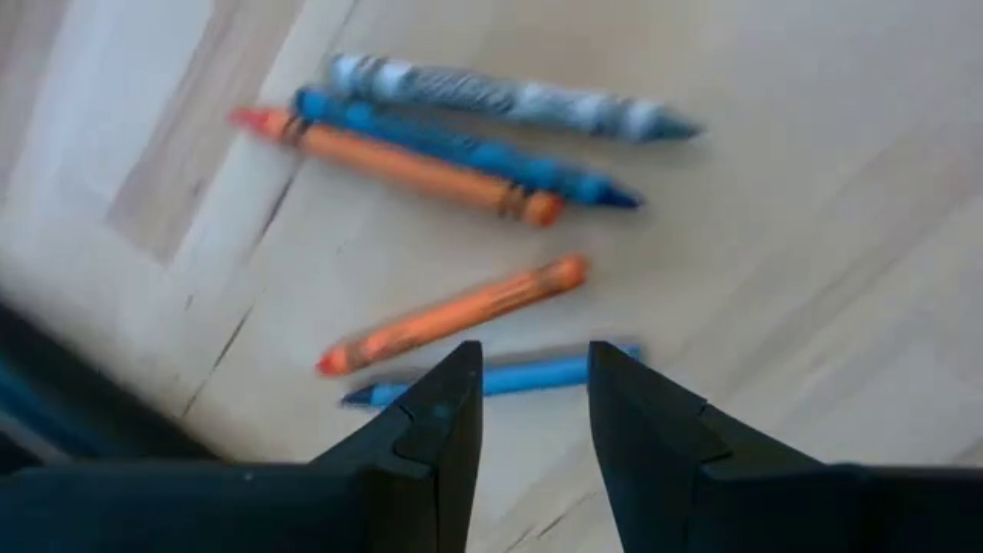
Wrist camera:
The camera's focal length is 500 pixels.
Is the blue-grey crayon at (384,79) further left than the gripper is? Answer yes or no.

Yes.

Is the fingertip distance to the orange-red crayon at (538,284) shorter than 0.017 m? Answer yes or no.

No.

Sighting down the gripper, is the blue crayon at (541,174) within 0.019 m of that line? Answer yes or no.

No.

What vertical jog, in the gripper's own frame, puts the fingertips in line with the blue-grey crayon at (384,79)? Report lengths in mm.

It's 60 mm up in the gripper's frame.

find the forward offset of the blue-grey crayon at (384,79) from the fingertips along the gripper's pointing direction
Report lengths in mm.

Looks like 34 mm.

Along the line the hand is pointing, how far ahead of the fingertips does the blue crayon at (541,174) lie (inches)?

1.0 in forward.

